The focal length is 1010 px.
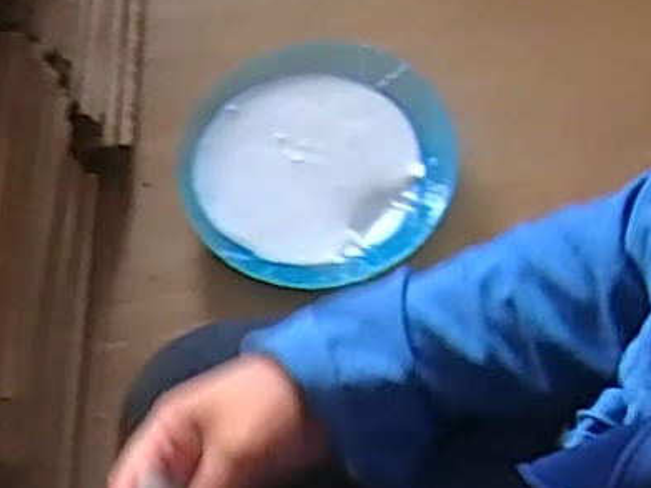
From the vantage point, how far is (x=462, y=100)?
86.5cm

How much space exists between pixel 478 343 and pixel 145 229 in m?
0.427

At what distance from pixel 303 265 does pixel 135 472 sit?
32.2cm

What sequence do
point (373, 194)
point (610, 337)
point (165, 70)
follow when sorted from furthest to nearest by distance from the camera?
point (165, 70)
point (373, 194)
point (610, 337)

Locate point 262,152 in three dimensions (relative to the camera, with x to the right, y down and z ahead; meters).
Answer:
(-0.053, -0.077, 0.837)

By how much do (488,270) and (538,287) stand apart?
0.026 m

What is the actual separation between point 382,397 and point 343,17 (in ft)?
1.580

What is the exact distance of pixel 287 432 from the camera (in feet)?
1.619

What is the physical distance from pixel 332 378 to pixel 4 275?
0.229m

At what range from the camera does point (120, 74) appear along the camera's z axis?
0.856 metres

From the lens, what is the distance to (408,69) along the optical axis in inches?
33.77

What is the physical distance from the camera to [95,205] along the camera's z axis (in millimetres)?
833

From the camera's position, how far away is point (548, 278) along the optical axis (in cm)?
48.4

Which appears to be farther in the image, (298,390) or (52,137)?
(52,137)

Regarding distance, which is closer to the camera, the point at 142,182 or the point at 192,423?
the point at 192,423

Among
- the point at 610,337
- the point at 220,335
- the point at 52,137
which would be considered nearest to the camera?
the point at 610,337

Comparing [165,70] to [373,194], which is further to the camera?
[165,70]

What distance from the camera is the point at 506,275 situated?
1.613 feet

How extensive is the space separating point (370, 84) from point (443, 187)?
13.5 cm

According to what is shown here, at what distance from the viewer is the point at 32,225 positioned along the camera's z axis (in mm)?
668

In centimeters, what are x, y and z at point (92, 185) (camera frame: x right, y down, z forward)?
(-19.1, -4.8, 82.6)

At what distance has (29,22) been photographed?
717mm

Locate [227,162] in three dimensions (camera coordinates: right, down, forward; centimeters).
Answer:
(-8.1, -6.8, 82.9)
